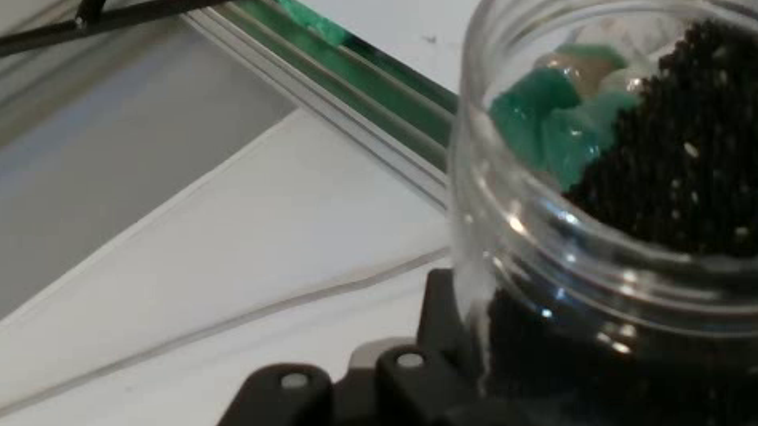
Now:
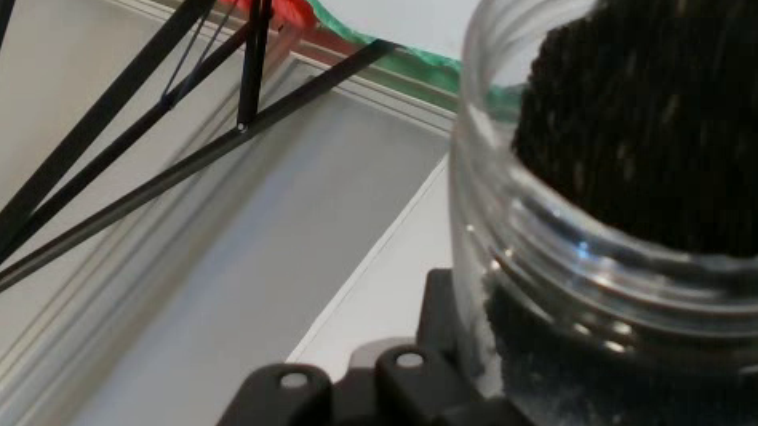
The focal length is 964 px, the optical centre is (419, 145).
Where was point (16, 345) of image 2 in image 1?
out of view
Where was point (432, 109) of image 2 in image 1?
[286, 68]
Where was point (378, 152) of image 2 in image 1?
[216, 96]
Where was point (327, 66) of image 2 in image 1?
out of view
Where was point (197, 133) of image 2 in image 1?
[26, 22]
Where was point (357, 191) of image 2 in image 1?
[183, 128]
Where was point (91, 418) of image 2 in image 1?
out of view
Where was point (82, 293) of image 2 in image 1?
out of view
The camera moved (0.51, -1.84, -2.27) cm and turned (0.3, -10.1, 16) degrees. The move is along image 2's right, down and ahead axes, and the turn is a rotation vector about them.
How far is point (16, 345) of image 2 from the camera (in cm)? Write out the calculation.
Same point in image 1: out of view, so can't triangulate
Depth: about 108.1 cm
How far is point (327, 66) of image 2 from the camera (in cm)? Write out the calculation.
Same point in image 1: out of view, so can't triangulate
Depth: about 107.6 cm
